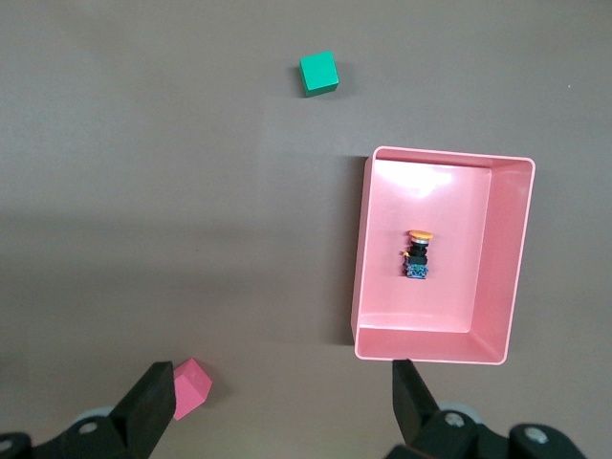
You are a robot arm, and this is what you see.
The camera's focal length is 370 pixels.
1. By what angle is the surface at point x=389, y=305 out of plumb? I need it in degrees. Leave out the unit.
90
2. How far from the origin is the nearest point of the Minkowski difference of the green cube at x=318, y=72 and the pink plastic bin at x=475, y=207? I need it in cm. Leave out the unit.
11.5
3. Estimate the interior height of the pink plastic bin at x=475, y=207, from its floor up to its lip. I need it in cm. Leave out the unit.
8.2
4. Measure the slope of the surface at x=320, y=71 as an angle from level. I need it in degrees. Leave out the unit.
3
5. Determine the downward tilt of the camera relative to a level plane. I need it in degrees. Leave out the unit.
82
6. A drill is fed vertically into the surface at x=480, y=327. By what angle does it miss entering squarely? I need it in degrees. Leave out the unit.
80
